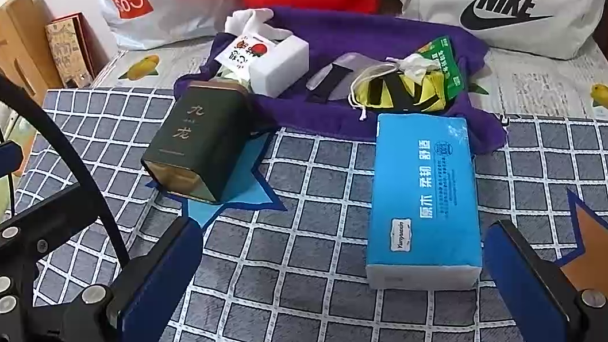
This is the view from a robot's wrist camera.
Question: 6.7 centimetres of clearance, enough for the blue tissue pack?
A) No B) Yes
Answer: A

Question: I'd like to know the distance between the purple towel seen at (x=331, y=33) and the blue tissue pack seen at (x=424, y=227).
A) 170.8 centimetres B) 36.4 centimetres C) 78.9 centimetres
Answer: B

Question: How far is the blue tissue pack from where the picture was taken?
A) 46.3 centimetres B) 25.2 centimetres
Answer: B

